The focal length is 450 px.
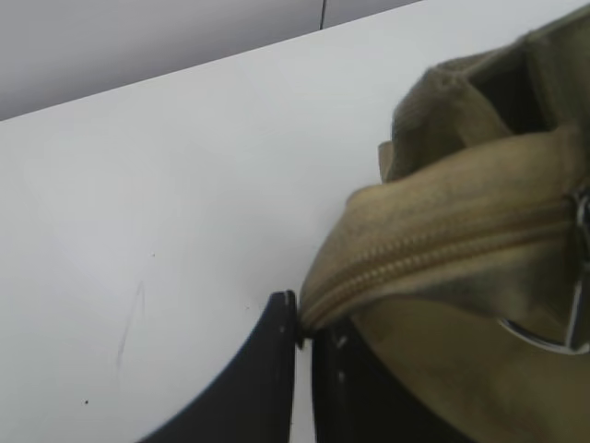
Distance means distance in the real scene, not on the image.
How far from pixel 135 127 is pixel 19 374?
198 millimetres

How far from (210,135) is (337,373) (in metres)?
0.309

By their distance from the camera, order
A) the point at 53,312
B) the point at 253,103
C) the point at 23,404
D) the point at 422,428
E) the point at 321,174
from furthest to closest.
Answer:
the point at 253,103
the point at 321,174
the point at 53,312
the point at 23,404
the point at 422,428

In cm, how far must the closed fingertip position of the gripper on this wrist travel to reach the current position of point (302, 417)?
13.8

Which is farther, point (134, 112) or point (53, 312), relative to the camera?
point (134, 112)

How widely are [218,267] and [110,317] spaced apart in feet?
0.222

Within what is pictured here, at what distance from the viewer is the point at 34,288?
0.267 m

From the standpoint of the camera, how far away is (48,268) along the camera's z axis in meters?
0.276

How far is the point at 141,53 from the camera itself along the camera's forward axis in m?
0.423

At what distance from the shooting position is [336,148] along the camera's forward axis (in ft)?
1.211

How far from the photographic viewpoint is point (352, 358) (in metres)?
0.085

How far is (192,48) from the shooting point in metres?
0.456

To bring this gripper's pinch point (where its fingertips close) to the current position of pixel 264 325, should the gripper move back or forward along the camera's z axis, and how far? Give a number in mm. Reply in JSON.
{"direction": "back", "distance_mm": 21}

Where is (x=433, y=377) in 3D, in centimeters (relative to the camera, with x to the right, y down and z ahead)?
(7.7, 9.5, 25.4)

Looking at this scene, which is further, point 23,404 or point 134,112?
point 134,112

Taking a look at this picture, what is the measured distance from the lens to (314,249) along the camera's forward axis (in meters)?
0.302

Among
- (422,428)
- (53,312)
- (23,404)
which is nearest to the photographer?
(422,428)

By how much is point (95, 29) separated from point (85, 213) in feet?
0.569

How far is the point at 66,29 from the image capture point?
368 mm

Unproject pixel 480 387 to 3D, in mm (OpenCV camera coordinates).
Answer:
(102, 100, 252)

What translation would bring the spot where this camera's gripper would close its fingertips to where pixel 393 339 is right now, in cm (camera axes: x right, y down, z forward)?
(5.4, 4.1, 14.3)

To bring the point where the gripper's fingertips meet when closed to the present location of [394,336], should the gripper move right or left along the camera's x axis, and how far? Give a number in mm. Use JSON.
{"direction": "right", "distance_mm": 55}

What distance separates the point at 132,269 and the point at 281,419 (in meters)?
0.235

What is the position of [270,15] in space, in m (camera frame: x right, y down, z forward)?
(-0.027, -0.208, 0.496)

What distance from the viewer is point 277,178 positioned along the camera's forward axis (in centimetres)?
34.1

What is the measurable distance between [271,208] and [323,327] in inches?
8.93

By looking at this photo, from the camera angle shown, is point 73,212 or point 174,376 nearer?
point 174,376
